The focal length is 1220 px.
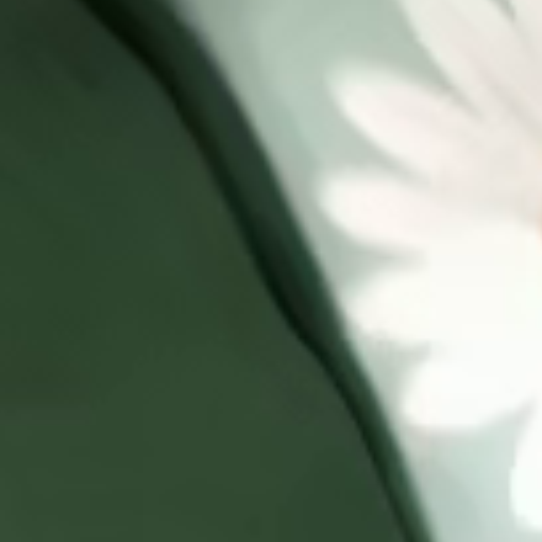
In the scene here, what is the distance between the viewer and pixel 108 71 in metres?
0.239

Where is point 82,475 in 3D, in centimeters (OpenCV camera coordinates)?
(-4.7, 5.0, 29.7)

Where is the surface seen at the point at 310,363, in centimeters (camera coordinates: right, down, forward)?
(0.8, 1.9, 24.5)

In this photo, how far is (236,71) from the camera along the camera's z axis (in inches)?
8.91

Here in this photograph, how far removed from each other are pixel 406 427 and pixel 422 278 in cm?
3.4

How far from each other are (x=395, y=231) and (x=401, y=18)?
0.123ft

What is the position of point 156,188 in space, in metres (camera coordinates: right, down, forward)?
(-0.023, -0.016, 0.245)

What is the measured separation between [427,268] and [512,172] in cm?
2.5

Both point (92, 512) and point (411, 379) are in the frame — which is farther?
point (92, 512)

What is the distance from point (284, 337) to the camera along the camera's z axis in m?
0.245

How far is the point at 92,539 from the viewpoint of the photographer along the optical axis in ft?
1.004

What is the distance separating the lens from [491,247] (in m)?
0.214

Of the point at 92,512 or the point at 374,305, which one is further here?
the point at 92,512

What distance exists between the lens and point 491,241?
214 mm

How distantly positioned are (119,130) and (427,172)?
2.53 inches

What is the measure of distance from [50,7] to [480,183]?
90 mm

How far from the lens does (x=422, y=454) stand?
241mm

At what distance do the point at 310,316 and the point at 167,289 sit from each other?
34 mm

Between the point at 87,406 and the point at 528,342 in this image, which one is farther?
the point at 87,406

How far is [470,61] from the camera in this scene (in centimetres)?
20.5

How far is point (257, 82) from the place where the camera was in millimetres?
225
